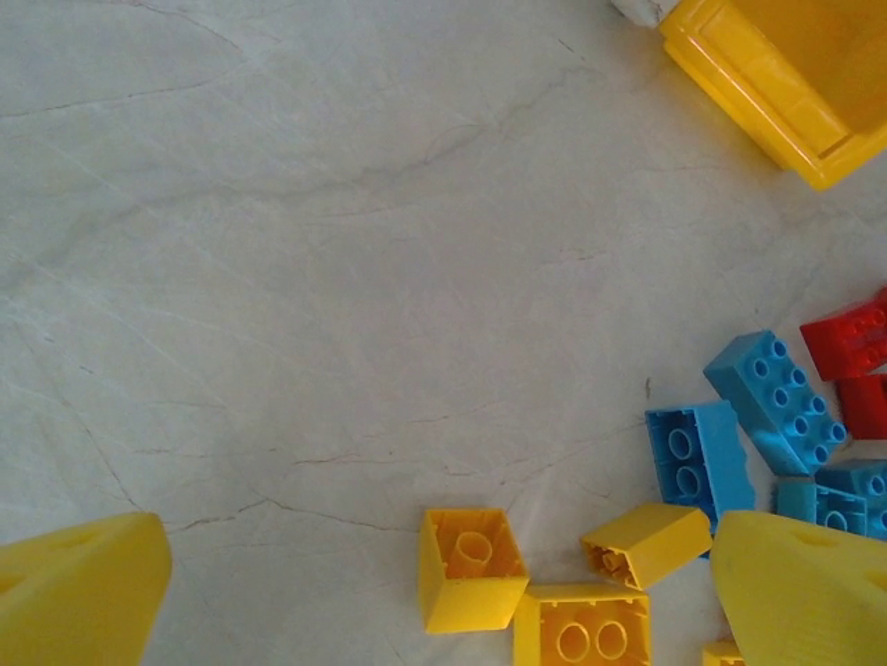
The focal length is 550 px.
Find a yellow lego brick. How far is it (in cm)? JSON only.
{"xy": [654, 540], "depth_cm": 20.2}
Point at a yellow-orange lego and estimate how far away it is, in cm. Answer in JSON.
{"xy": [586, 625], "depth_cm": 19.9}
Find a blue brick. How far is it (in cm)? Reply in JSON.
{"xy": [786, 419], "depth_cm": 24.7}
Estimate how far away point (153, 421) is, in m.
0.188
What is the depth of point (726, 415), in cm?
22.4
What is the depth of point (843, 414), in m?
0.284
